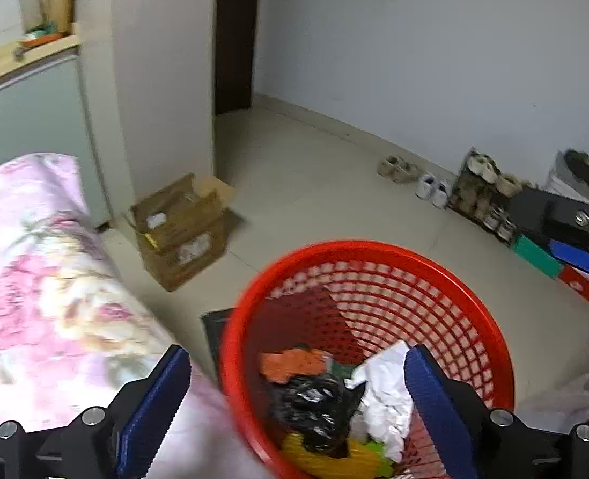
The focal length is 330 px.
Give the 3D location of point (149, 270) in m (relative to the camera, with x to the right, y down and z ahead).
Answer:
(-0.479, 0.096, 1.020)

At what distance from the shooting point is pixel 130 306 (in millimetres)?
197

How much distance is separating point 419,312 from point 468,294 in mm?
54

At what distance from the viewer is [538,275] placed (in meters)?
1.269

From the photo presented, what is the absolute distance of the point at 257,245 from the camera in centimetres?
120.9

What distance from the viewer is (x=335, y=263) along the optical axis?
0.269 metres

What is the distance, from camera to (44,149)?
79.7 centimetres

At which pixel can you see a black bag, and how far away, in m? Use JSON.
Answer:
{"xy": [311, 411], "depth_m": 0.212}

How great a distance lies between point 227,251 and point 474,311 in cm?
101.4

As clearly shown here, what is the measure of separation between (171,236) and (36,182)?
25.11 inches

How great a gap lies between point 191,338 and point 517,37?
6.033 feet

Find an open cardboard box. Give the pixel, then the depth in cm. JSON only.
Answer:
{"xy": [183, 231], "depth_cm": 93.8}

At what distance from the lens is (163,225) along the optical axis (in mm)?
919

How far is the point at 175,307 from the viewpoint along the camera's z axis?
3.177ft

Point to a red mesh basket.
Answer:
(349, 249)

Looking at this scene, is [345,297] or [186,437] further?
[345,297]

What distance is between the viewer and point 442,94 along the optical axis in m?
1.492

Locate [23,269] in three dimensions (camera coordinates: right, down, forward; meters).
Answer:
(-0.203, 0.017, 0.186)

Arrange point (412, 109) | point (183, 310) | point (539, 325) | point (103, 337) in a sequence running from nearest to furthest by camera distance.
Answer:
point (103, 337) < point (183, 310) < point (539, 325) < point (412, 109)

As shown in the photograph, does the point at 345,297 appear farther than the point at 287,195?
No
